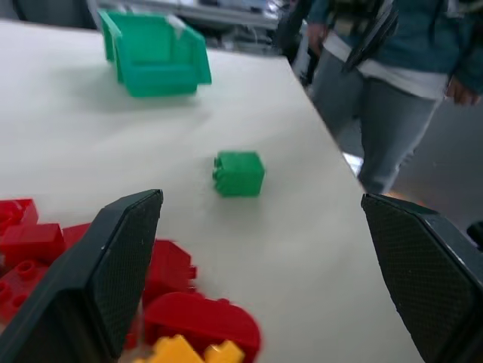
Question: Judging by the image, how wide do you think the block is (millimetres)?
Answer: 48

Question: Tell which is farther away: the block or the person.
Answer: person

